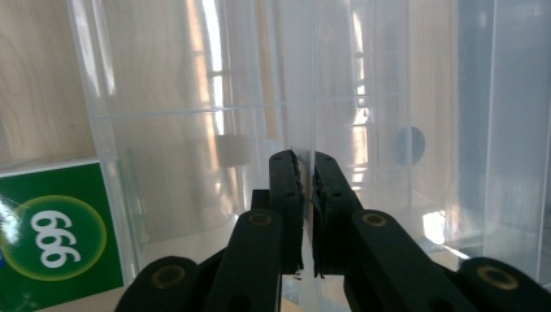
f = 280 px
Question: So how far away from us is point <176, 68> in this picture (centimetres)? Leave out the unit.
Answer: 25.5

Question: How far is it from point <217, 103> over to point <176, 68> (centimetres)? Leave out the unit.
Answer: 4.8

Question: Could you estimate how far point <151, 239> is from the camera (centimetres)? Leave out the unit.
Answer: 25.9

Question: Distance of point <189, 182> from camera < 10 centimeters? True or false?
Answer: false

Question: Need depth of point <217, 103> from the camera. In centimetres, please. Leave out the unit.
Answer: 26.6

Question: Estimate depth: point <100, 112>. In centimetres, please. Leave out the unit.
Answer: 23.9

